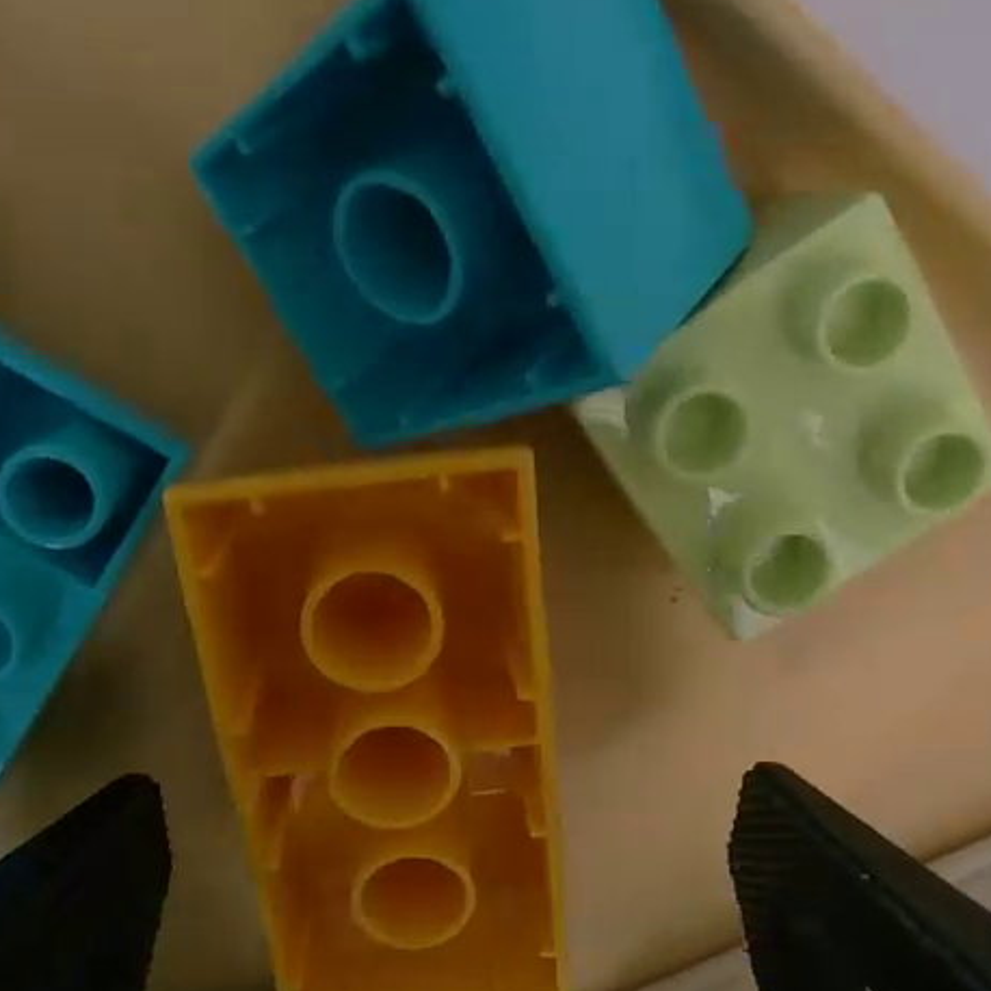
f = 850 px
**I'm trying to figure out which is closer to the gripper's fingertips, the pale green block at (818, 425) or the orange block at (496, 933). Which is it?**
The orange block.

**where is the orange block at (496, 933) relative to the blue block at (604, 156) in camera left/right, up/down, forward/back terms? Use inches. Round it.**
0 inches to the left; 3 inches down; 1 inch forward.

